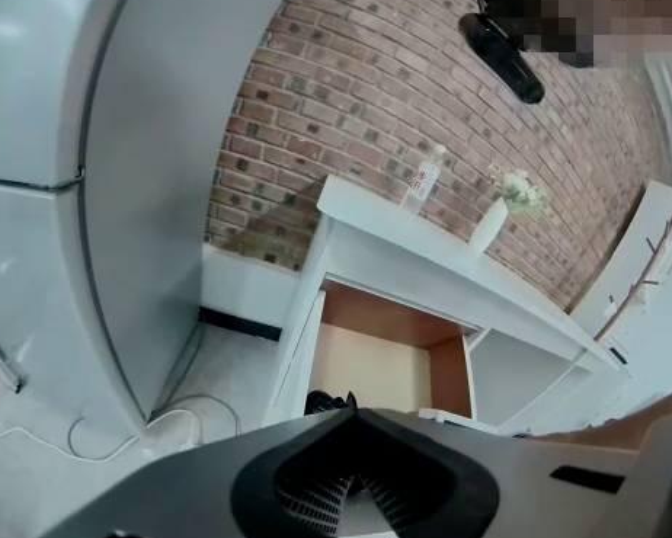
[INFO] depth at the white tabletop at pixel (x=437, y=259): 8 inches
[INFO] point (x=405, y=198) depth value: 26 inches
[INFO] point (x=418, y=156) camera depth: 27 inches
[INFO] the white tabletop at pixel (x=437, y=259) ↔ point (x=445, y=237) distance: 17 inches
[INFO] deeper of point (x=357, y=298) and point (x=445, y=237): Point (x=445, y=237)
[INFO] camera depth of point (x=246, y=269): 32 inches
